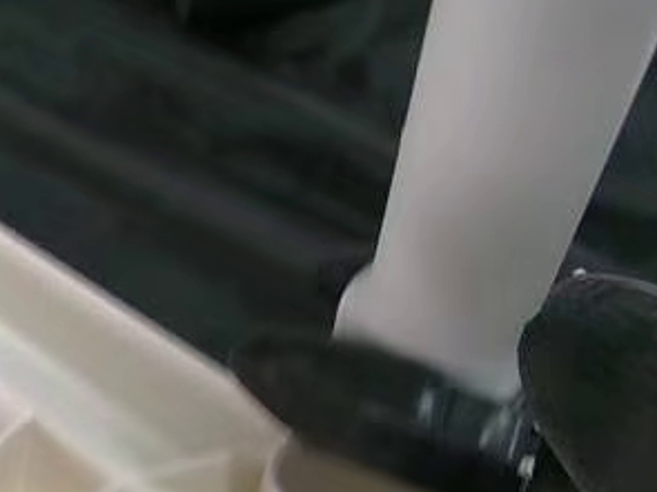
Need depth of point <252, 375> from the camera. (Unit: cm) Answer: approximately 20.5 centimeters
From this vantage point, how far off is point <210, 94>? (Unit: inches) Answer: approximately 19.1 inches
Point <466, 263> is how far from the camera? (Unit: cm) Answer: approximately 20.0 centimeters
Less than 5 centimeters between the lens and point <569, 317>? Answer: no
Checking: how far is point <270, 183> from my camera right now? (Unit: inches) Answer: approximately 16.6 inches
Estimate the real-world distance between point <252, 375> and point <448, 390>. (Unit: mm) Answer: approximately 43 millimeters
